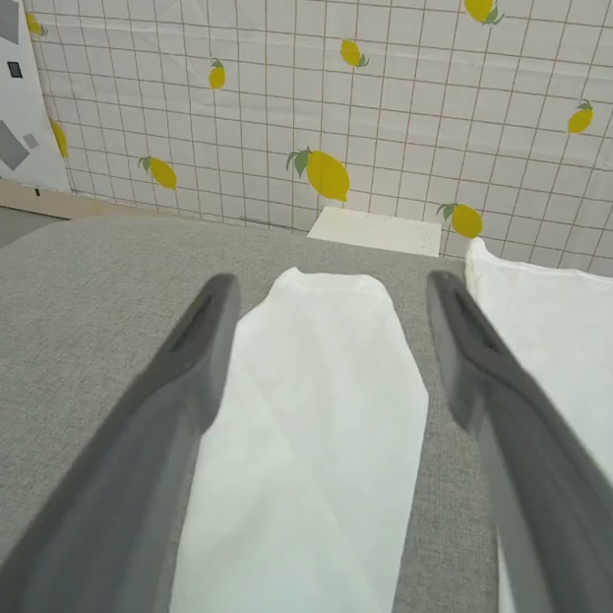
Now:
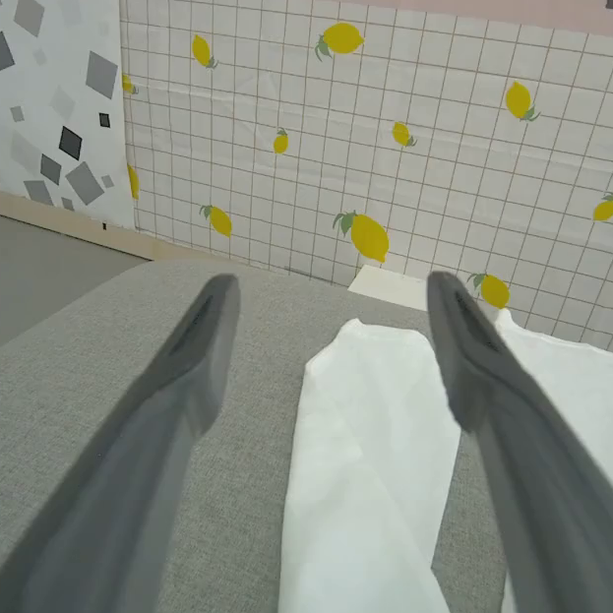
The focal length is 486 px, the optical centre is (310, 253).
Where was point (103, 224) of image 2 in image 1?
[36, 190]
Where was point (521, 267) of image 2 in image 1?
[493, 192]
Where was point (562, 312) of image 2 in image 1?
[538, 237]
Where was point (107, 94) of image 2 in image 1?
[13, 39]
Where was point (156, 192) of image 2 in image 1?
[88, 147]
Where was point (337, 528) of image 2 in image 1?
[259, 581]
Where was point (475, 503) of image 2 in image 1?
[455, 510]
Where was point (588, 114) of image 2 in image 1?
[558, 11]
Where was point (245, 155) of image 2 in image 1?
[179, 95]
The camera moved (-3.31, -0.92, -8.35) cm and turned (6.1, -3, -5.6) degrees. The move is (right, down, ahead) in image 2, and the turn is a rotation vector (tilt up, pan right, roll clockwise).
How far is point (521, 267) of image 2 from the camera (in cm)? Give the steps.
In image 1: (493, 192)
Lens distortion: small
Corrected for the turn = (493, 192) rotated by (-6.1, 3, 5.6) degrees = (524, 263)
Disparity in y = 263 - 267 = -4 px, too small to triangulate
Depth by eye ~ 89.9 cm
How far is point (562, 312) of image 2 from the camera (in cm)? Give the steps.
In image 1: (538, 237)
Lens distortion: small
Corrected for the turn = (538, 237) rotated by (-6.1, 3, 5.6) degrees = (569, 313)
Disparity in x = 569 - 562 = 7 px, too small to triangulate
Depth by eye ~ 90.4 cm
